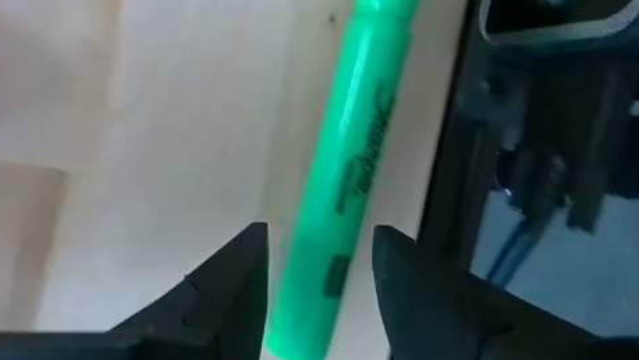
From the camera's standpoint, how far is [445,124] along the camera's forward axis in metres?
0.13

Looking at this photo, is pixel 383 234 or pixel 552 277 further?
pixel 552 277

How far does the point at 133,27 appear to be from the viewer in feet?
0.34

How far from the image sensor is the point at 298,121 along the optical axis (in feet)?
0.40

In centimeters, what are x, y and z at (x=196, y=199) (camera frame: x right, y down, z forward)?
(-3.4, 0.5, 11.7)

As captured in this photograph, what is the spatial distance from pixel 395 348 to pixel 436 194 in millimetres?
57

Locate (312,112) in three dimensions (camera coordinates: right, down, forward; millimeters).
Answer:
(-2, -19, 121)

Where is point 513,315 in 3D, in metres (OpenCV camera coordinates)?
(0.028, 0.020, 0.066)

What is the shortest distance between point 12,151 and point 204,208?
0.163ft

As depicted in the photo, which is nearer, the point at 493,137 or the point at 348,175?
the point at 348,175

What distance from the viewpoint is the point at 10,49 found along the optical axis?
98mm

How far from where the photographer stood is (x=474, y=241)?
13.7 centimetres

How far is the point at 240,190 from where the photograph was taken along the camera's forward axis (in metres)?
0.12

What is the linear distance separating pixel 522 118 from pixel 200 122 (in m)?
0.09

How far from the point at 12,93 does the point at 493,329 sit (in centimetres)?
11.4

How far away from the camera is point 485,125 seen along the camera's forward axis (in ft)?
0.43

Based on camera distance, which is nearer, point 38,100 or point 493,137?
point 38,100

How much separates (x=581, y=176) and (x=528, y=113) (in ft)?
0.07

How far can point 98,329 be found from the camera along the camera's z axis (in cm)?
11.6

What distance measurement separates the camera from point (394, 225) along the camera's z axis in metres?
0.14
